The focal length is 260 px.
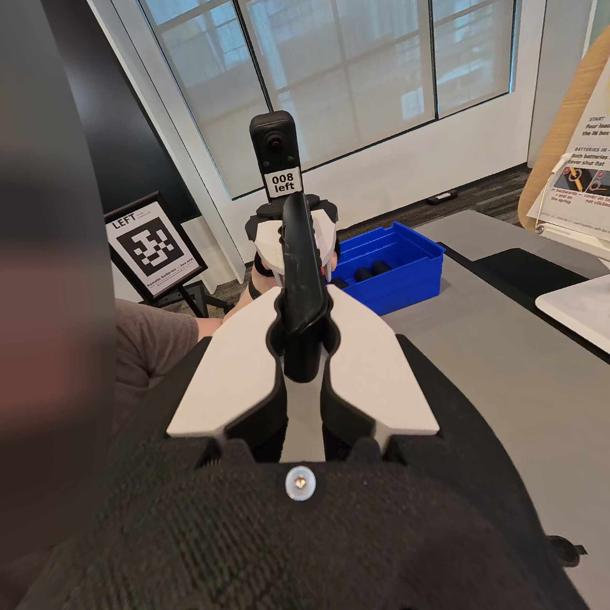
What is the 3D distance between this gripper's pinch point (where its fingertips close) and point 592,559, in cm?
32.3

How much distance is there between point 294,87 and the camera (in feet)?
7.763

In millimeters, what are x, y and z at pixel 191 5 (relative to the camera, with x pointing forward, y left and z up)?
(2046, 906, 2394)

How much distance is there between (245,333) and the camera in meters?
0.096

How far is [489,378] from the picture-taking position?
352 mm

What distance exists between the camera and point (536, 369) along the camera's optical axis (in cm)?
34.1

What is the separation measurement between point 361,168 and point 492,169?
146.3 cm

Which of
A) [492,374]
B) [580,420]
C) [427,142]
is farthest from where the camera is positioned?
[427,142]

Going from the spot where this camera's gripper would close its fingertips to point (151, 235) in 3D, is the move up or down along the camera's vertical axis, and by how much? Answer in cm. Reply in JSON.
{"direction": "up", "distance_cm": 23.3}

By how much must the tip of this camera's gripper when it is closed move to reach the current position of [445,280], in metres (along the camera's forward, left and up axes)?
(0.404, -0.304, 0.047)

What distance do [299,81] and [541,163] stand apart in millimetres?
2744

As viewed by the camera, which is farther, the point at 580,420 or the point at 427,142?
the point at 427,142

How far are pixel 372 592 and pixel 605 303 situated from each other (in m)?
0.553

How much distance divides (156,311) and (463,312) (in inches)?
21.02

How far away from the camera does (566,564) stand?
20.9cm

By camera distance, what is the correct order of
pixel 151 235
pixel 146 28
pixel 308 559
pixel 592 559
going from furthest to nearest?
pixel 146 28 → pixel 151 235 → pixel 592 559 → pixel 308 559

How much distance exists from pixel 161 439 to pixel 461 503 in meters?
0.065

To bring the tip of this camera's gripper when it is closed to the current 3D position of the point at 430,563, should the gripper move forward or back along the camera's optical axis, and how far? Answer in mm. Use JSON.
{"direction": "back", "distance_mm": 105}

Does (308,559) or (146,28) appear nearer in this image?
(308,559)

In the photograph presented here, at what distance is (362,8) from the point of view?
7.008ft

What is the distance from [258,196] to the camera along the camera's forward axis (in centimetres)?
275.8

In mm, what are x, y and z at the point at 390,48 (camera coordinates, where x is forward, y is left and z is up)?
(2280, -766, 2283)

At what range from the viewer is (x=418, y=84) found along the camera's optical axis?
95.43 inches

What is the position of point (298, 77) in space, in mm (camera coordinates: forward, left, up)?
(2334, 62, 2073)

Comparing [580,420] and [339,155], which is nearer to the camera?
[580,420]

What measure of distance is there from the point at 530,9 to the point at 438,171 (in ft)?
4.278

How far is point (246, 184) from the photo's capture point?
8.995 ft
